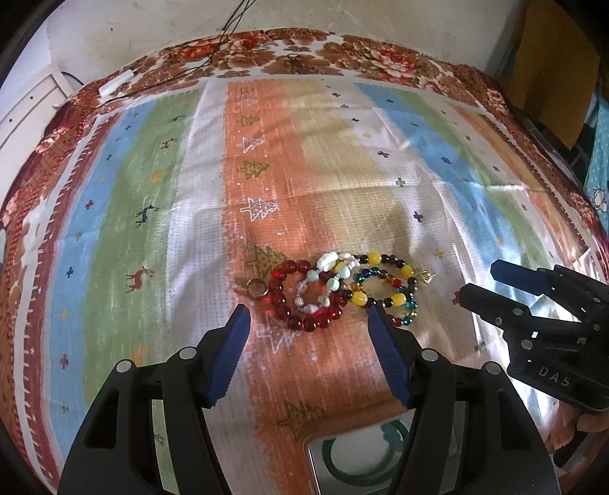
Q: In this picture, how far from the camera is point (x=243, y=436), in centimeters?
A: Somewhere near 13.8 centimeters.
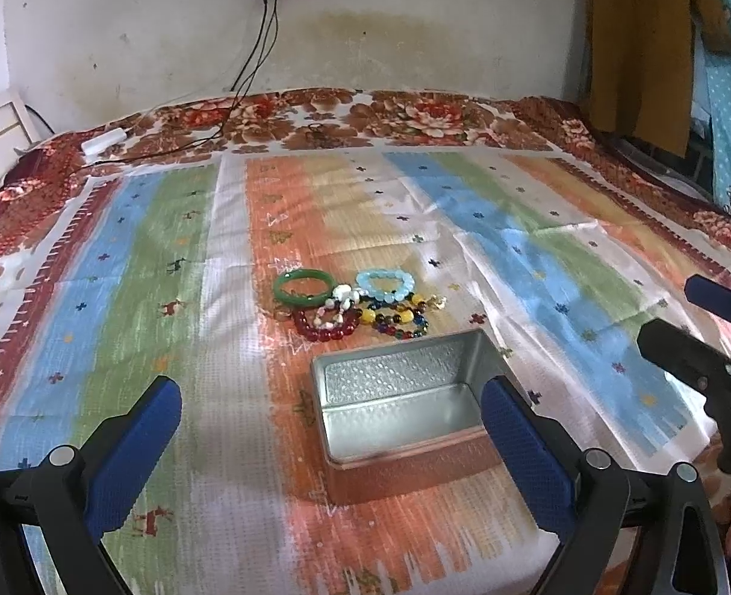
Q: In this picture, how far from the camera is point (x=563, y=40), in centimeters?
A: Somewhere near 102.7 centimeters.
